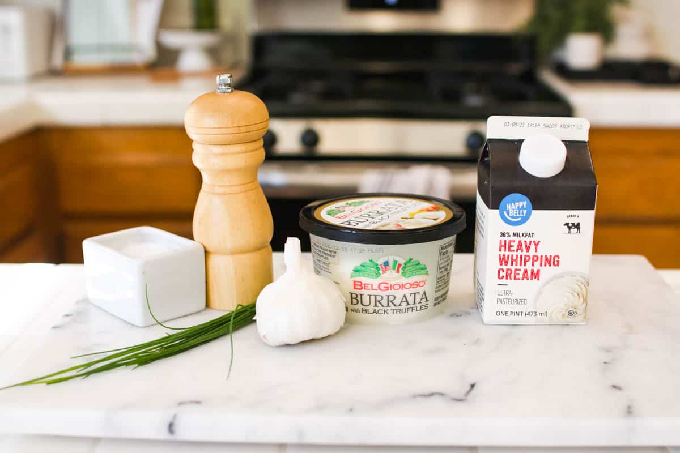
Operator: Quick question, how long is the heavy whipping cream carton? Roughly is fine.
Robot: 5 inches
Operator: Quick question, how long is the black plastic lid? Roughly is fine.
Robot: 5 inches
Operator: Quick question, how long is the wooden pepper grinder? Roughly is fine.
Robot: 6 inches
